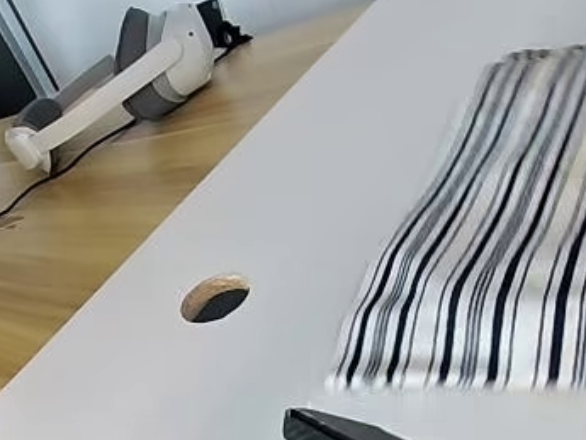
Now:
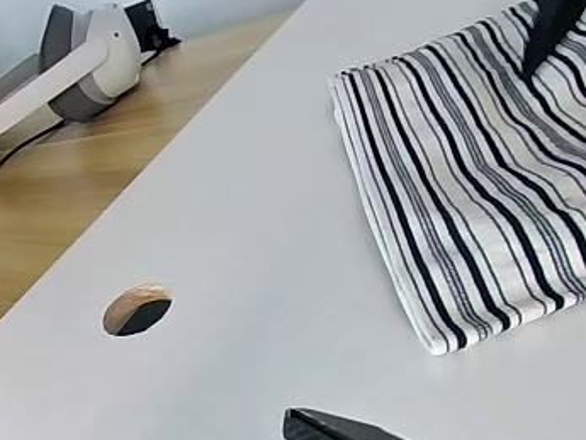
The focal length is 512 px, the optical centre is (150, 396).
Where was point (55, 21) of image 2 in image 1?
[130, 23]
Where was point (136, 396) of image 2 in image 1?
[217, 378]
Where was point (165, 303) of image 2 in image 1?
[242, 292]
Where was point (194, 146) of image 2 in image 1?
[268, 141]
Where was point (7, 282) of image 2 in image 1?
[85, 274]
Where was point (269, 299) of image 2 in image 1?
[349, 287]
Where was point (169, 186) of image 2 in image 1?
[243, 179]
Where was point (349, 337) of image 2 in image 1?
[434, 322]
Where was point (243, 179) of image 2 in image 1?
[320, 171]
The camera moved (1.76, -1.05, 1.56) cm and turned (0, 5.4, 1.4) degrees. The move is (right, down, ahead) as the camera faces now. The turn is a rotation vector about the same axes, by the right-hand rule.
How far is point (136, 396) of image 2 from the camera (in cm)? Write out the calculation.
Same point in image 1: (217, 378)
Lens distortion: small
Corrected for the turn = (217, 378) rotated by (0, -5.4, -1.4) degrees = (168, 377)
Parallax in x = 168 - 136 = 32 px
Pixels from centre = 168 - 150 = 18 px
Depth = (focal length · move right - pixels from centre · move ahead) / parallax = (512 · 1.76 - 18 · 1.56) / 32 = (901.12 - 28.08) / 32 = 873.04 / 32 = 27.3 cm
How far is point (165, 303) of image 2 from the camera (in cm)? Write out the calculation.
Same point in image 1: (242, 292)
Lens distortion: small
Corrected for the turn = (242, 292) rotated by (0, -5.4, -1.4) degrees = (190, 292)
Parallax in x = 190 - 165 = 25 px
Pixels from centre = 190 - 150 = 40 px
Depth = (focal length · move right - pixels from centre · move ahead) / parallax = (512 · 1.76 - 40 · 1.56) / 25 = (901.12 - 62.4) / 25 = 838.72 / 25 = 33.5 cm
